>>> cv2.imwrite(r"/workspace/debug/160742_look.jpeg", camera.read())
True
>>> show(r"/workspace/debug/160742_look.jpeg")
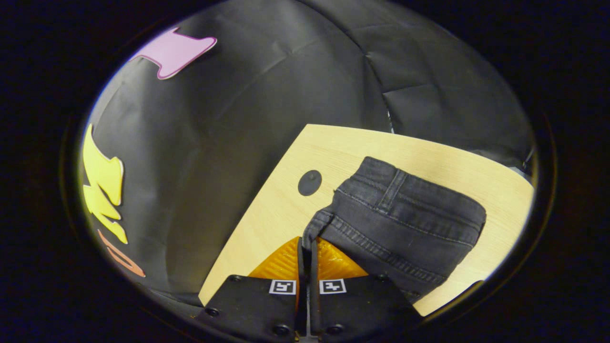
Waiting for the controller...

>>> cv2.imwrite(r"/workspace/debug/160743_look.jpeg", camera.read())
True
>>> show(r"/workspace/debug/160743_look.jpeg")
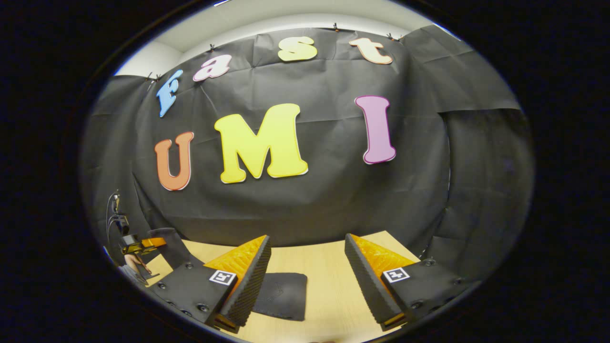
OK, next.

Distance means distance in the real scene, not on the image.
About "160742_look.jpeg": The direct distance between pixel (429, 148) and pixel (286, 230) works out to 11.7 inches.
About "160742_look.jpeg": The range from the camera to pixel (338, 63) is 14.5 inches.
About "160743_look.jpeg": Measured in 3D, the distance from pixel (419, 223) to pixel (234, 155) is 37.5 inches.
